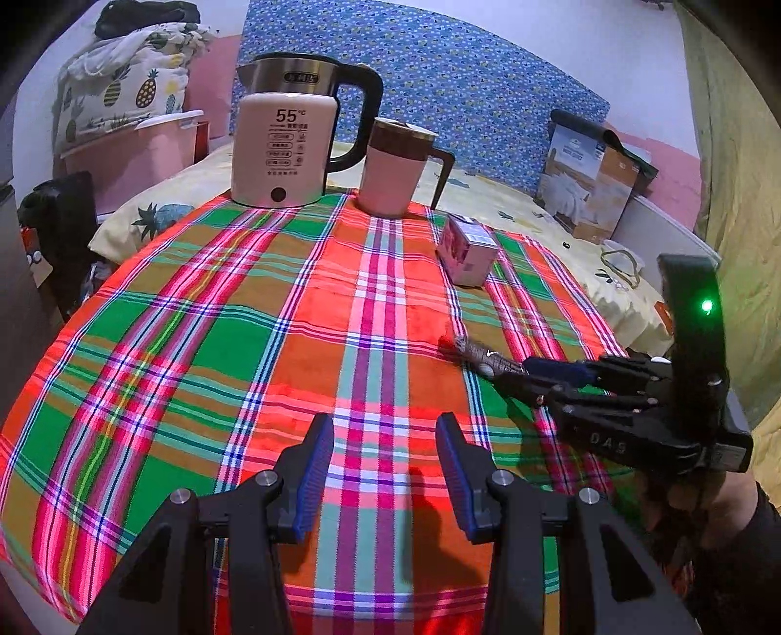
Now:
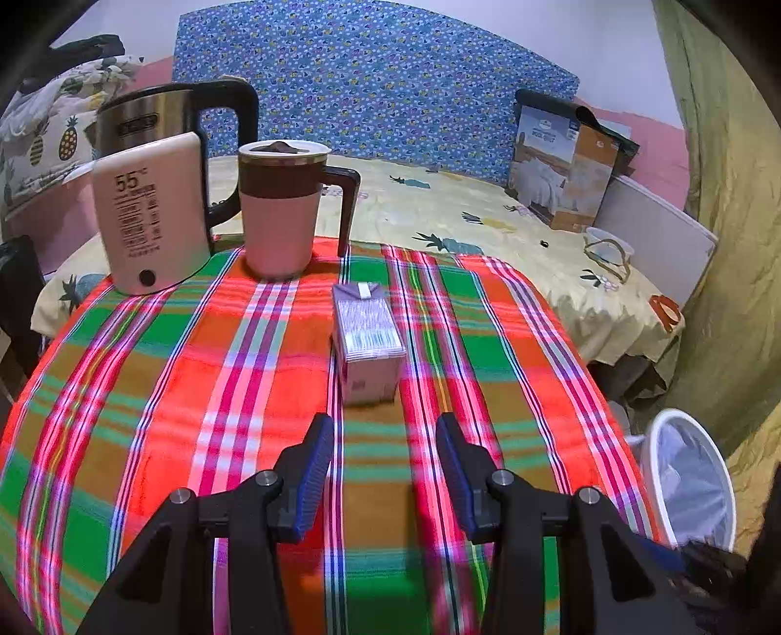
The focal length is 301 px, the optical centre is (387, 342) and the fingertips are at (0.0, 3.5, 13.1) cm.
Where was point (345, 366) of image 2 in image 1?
[465, 249]
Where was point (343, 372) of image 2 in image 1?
[462, 256]
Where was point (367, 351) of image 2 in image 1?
[480, 242]
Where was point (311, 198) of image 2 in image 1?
[420, 163]
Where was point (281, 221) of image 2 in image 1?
[398, 175]
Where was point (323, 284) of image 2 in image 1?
[421, 225]
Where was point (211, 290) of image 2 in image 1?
[336, 212]
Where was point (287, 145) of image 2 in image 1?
[407, 124]
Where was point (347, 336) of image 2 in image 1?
[468, 234]
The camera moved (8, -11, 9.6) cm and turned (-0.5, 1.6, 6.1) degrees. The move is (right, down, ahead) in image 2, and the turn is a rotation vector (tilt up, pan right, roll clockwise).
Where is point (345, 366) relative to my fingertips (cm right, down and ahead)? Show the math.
Match in image 1: (465, 249)
Lens distortion: small
Corrected for the turn = (465, 249) rotated by (0.5, -1.6, -6.1) degrees = (446, 239)
Parallax in y = 239 - 366 = -127 px
Pixels from centre = 239 - 342 = -103 px
Depth = (focal length × move down - pixels from centre × move ahead) / parallax = (301 × (-11) - (-103) × 9.6) / (-127) = (-3311 - (-988.8)) / (-127) = -2322.2 / (-127) = 18.3 cm
Right of the camera = (x - centre x) × depth / focal length = (345 - 387) × 18.3 / 301 = -2.6 cm
Down from the camera = (y - centre y) × depth / focal length = (366 - 342) × 18.3 / 301 = 1.5 cm
Offset = (right, down, depth) - fingertips = (-2.6, 1.5, 18.3) - (0.0, 3.5, 13.1) = (-2.6, -2.0, 5.2) cm
Would closing now pinch that exact spot? no
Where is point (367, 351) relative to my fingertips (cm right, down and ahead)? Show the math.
Match in image 1: (480, 242)
Lens distortion: too large to triangulate
Depth by eye ≈ 16.8 cm
Right of the camera = (x - centre x) × depth / focal length = (367 - 387) × 16.8 / 301 = -1.1 cm
Down from the camera = (y - centre y) × depth / focal length = (351 - 342) × 16.8 / 301 = 0.5 cm
Offset = (right, down, depth) - fingertips = (-1.1, 0.5, 16.8) - (0.0, 3.5, 13.1) = (-1.1, -3.0, 3.7) cm
Would closing now pinch that exact spot? no
